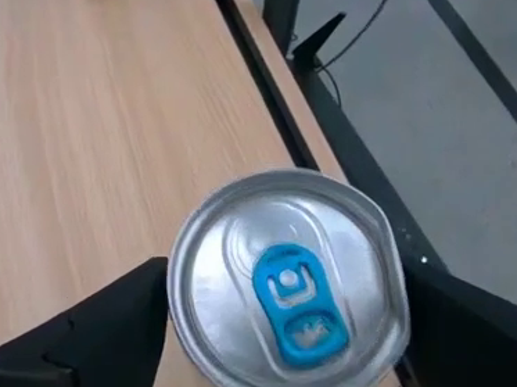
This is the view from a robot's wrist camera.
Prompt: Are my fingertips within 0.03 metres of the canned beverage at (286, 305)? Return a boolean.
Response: True

